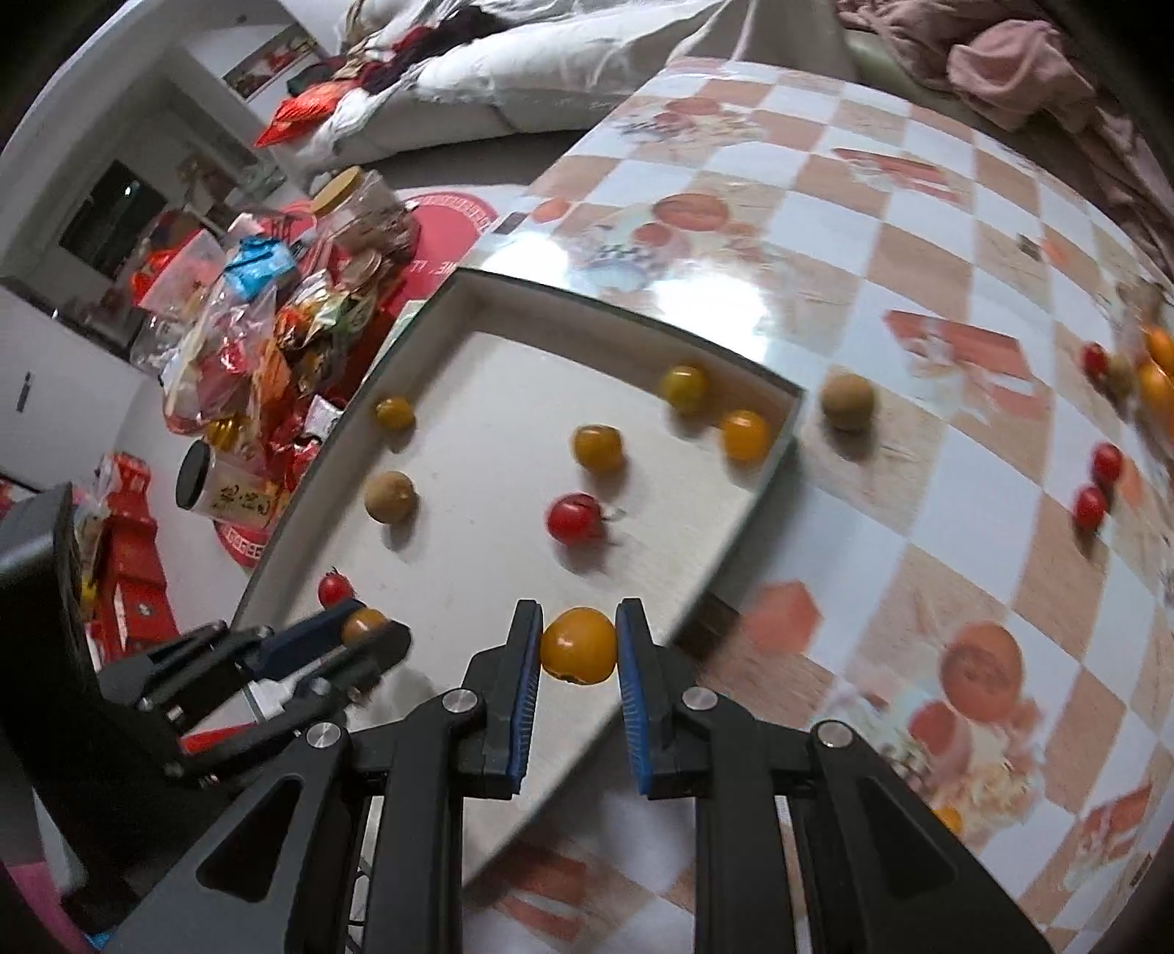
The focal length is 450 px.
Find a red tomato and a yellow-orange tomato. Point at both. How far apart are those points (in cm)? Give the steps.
Red tomato: at (577, 518), depth ≈ 18.2 cm
Yellow-orange tomato: at (577, 650), depth ≈ 11.5 cm
Difference in the image plane ≈ 3.2 cm
Depth difference = 18.2 - 11.5 = 6.7 cm
Straight-line distance = √(difference in the image plane² + depth difference²) = √(3.2² + 6.7²) = 7.4 cm
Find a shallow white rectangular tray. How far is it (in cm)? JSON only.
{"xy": [503, 365], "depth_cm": 24.5}
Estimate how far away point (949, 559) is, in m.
0.14
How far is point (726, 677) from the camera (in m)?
0.17
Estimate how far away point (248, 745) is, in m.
0.09
